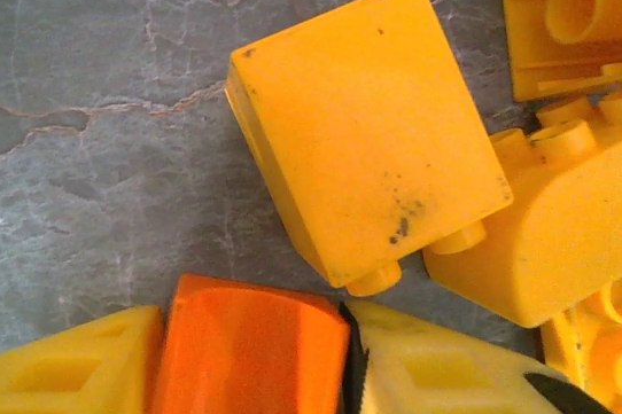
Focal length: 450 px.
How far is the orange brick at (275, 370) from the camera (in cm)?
7.8
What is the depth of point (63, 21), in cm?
9.4
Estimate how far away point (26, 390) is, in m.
0.065
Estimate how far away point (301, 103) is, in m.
0.066
